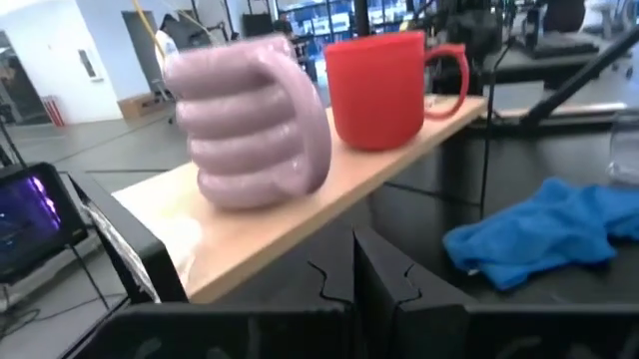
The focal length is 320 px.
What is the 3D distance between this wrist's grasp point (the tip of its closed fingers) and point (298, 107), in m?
0.076

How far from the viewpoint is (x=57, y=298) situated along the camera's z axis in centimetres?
176.9

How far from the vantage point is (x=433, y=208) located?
1.505 ft

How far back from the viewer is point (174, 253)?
0.194m

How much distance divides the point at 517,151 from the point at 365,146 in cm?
43.0

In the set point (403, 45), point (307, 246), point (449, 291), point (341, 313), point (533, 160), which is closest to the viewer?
point (341, 313)

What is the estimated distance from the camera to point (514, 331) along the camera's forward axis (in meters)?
0.036

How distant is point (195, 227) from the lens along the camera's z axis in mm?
218

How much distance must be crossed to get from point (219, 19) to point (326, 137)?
16.467ft

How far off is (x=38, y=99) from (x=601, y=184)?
20.060 ft

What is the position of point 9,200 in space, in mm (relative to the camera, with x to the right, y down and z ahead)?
(-1730, 101, 1770)

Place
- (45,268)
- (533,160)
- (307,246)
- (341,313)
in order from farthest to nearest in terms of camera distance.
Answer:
(45,268) > (533,160) > (307,246) > (341,313)

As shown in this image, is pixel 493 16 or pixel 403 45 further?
pixel 493 16

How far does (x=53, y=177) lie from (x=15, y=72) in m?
3.752

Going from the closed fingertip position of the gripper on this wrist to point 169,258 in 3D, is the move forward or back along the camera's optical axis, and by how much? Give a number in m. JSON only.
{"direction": "forward", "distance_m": 0.032}

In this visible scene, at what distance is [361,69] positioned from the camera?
0.254 meters

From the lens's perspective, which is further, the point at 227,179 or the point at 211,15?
the point at 211,15

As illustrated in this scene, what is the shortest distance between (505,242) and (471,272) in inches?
1.92

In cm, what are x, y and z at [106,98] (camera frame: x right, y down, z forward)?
(-337.5, -132.3, 500.3)

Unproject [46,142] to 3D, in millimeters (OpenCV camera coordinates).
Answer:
(-3869, -570, 4482)

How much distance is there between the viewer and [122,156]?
13.481 ft

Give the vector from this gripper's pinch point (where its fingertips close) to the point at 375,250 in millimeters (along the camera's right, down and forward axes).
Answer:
(3, -2, -28)

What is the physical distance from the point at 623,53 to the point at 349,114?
23.78 inches

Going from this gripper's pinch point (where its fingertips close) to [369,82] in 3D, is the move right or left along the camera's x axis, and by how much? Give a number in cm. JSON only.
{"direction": "right", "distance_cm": 2.8}

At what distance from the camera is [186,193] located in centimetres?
27.3

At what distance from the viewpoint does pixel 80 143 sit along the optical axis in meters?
4.498

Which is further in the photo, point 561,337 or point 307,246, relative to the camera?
point 307,246
